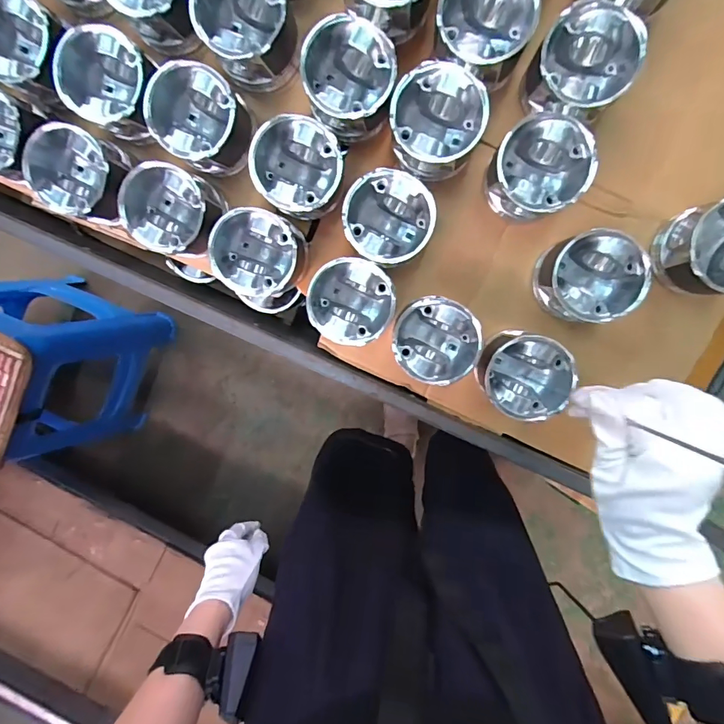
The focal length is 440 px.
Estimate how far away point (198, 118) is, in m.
0.442
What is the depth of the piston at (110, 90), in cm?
47.3
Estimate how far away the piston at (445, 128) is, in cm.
46.8
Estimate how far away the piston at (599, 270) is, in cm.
48.1
